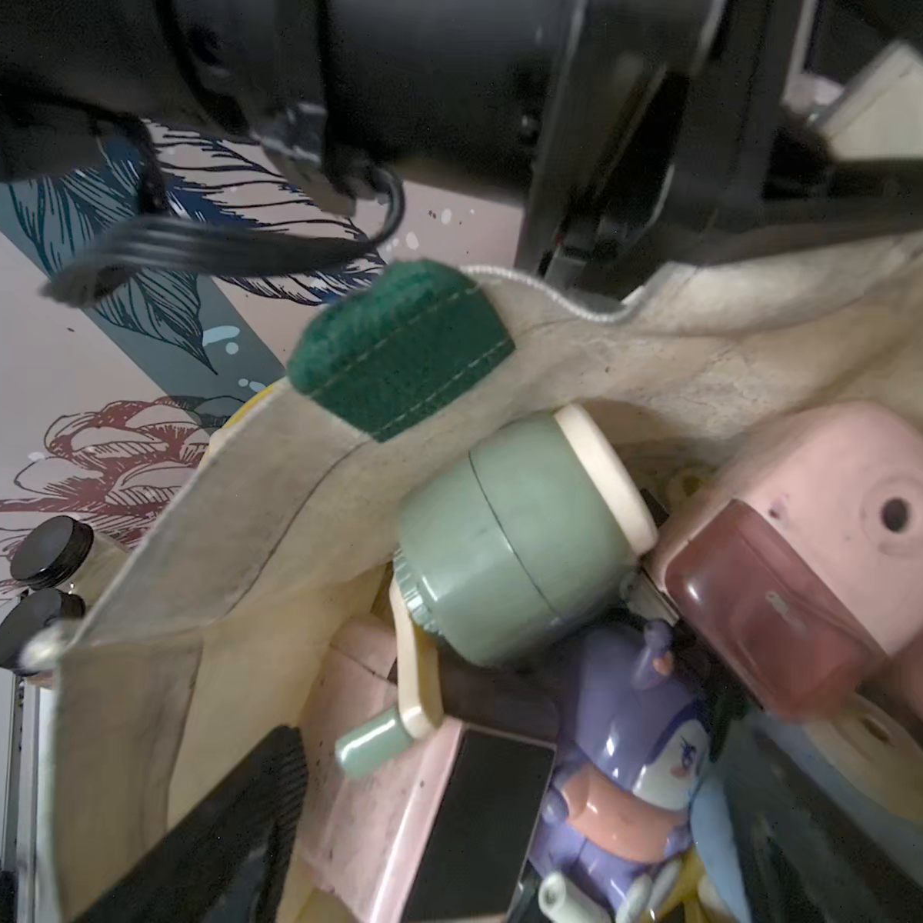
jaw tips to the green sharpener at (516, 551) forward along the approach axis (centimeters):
5.2
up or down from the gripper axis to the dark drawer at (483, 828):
down
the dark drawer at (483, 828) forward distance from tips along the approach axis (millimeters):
26
